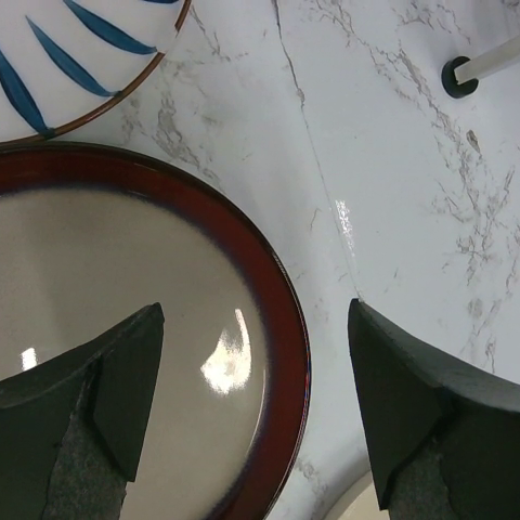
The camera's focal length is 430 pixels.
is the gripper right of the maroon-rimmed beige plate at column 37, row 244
Yes.
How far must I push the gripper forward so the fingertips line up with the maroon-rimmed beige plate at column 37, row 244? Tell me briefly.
Roughly 3.4 centimetres ahead of the tips.
